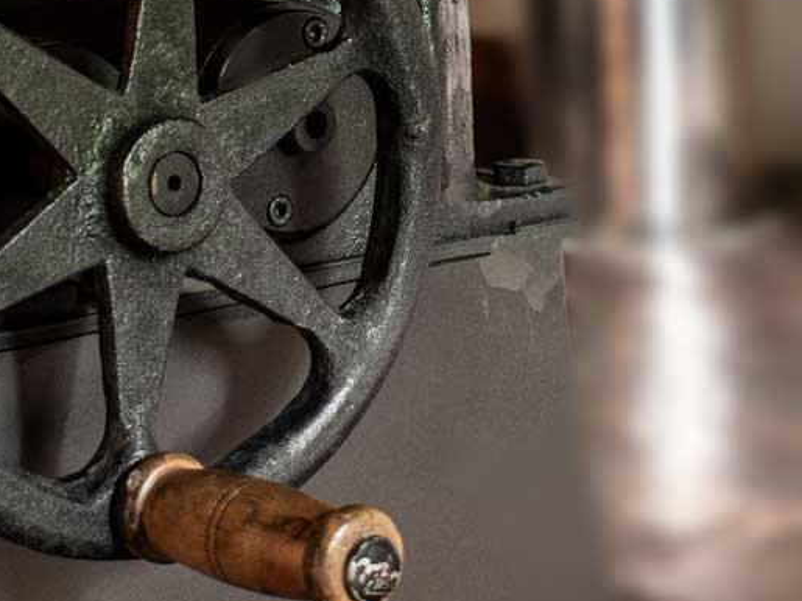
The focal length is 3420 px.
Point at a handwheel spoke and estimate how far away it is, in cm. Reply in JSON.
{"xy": [164, 3], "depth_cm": 112.8}
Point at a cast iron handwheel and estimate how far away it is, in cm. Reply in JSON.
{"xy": [133, 165], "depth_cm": 111.4}
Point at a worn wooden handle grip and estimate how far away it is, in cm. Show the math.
Location: (260, 536)
Opposite edges: (117, 495), (397, 576)
Apparent span = √((397 − 117)² + (576 − 495)²) = 291 px
Real span ≈ 9.4 cm
Depth = focal length × real span / apparent span = 3420 × 9.4 / 291 = 110.5 cm
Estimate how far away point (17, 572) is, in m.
1.194
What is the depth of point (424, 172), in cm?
119.4
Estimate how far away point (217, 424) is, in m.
1.258
